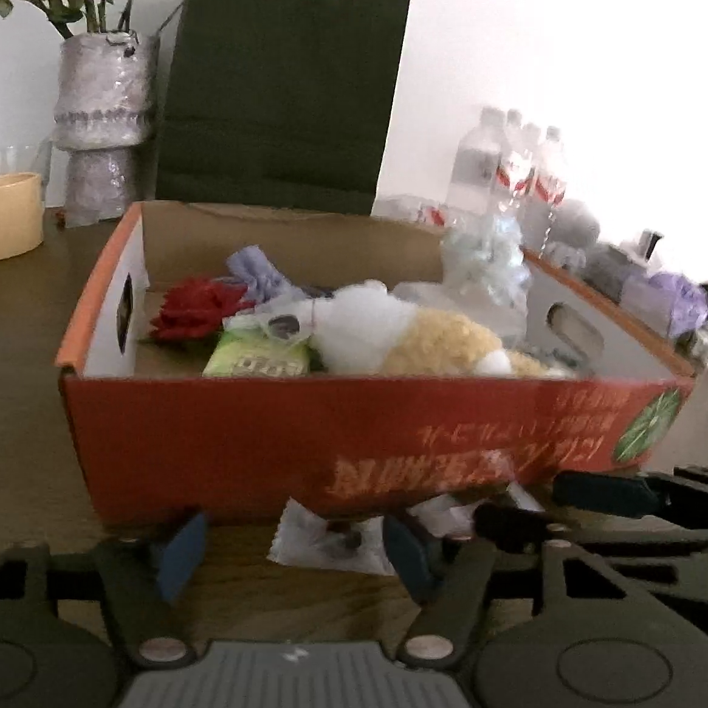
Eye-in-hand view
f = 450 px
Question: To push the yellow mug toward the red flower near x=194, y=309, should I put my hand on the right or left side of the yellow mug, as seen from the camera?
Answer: left

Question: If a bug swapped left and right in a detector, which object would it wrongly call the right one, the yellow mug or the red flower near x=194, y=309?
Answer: the yellow mug

